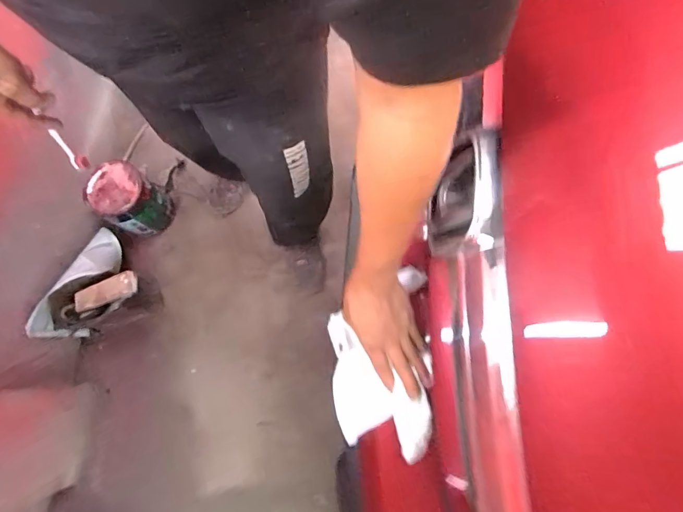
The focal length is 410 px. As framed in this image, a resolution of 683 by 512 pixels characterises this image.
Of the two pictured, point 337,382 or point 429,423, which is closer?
point 429,423

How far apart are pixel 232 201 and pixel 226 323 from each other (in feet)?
1.22

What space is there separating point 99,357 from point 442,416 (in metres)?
1.04

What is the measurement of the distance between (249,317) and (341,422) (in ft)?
2.27

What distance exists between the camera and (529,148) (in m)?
0.40

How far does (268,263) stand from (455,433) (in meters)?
0.83

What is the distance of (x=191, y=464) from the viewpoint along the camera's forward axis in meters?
1.11

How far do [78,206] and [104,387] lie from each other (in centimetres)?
51.0

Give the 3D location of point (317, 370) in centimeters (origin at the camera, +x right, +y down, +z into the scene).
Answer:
(-6.9, 32.6, 117.2)

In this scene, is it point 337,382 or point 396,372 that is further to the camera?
point 337,382

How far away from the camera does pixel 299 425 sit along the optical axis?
1.15 meters

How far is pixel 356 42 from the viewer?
0.27 metres

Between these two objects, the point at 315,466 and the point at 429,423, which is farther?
the point at 315,466

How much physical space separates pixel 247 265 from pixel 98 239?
408 millimetres

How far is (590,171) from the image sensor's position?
0.39 metres

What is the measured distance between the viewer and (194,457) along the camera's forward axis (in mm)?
1116

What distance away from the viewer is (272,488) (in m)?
1.09

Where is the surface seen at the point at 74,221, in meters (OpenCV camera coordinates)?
(-0.689, -0.090, 1.063)

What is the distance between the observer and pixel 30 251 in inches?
37.39

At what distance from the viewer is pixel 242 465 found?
111.7cm

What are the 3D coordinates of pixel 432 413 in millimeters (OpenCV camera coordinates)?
(122, 211, 550)

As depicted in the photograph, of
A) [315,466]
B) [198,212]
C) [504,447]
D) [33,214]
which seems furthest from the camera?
[198,212]

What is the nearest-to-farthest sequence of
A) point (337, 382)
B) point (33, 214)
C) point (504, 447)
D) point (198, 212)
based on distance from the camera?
1. point (504, 447)
2. point (337, 382)
3. point (33, 214)
4. point (198, 212)
